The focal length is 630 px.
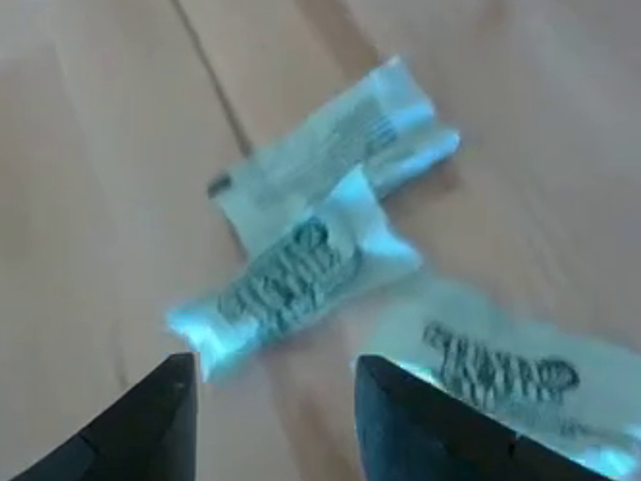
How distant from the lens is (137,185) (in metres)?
0.173

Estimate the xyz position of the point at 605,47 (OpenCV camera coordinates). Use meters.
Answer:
(0.073, -0.050, 0.179)

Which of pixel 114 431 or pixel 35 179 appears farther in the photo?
pixel 35 179

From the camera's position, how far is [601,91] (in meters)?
0.173

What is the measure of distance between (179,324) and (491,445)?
89 millimetres

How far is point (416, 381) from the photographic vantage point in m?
0.096

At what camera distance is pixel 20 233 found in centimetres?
17.0

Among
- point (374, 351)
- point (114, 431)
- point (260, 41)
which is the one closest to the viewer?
point (114, 431)

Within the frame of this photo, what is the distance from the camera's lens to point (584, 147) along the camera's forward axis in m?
0.167

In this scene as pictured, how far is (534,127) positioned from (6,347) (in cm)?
15.0

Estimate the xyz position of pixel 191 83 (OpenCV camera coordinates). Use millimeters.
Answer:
(-39, -47, 185)

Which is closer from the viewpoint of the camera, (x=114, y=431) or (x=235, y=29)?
(x=114, y=431)

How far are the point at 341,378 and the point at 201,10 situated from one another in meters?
0.123

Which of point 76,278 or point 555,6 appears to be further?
point 555,6

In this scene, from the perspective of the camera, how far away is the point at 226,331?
145 millimetres

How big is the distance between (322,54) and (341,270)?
0.070m

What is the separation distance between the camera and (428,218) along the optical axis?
0.163 metres

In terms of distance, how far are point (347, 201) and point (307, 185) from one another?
1.2 cm

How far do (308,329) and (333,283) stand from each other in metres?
0.013

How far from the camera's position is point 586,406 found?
0.138 meters

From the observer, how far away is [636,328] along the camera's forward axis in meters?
0.149

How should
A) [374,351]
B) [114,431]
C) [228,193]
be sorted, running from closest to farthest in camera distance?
[114,431] < [374,351] < [228,193]

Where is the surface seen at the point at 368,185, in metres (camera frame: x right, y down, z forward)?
(0.011, -0.013, 0.159)
